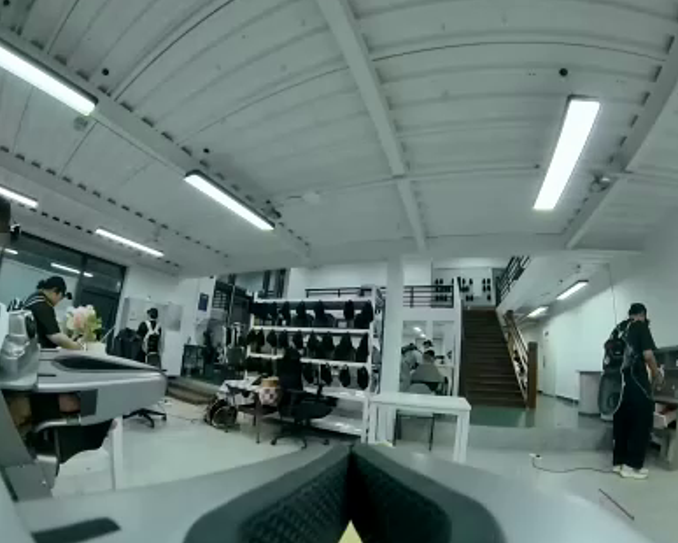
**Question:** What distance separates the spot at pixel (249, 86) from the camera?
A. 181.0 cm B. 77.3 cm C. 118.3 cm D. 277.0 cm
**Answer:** A. 181.0 cm

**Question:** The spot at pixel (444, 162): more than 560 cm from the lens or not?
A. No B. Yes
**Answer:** A. No

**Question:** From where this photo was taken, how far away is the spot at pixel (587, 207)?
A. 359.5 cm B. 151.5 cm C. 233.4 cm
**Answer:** C. 233.4 cm

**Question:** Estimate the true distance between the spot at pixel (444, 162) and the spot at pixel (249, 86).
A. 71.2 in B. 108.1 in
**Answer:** A. 71.2 in

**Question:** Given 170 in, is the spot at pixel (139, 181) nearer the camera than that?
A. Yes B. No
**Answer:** A. Yes

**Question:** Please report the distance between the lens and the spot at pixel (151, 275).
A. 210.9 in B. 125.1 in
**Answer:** A. 210.9 in

